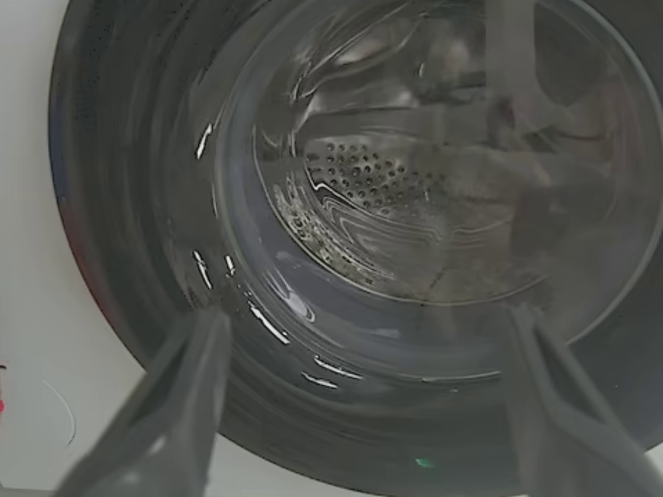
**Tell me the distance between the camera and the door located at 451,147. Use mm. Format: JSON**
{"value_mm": 482}

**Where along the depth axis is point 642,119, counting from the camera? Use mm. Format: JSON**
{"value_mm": 413}

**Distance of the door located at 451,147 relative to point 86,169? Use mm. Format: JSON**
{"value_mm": 245}

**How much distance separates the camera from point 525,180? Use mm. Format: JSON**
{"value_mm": 472}

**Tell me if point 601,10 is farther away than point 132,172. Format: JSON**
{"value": false}

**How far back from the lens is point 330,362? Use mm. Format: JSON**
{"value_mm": 537}

